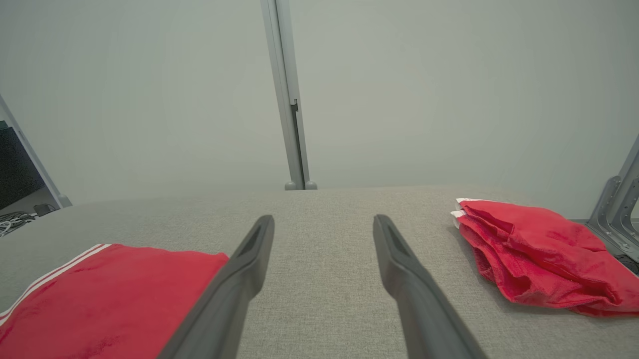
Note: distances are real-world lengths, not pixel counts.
Query: Tell me how far it is between the point at x=318, y=48 and the point at x=313, y=64.
Result: 4 cm
Query: What's the camera-distance offset of the point at x=359, y=44 beyond the point at x=391, y=250?
Result: 55 cm
Query: Which is nearer to the camera, would you say: the point at x=313, y=64 or the point at x=336, y=200?
Result: the point at x=336, y=200
Query: Depth of the point at x=184, y=274 from the viewer?
Result: 27 cm
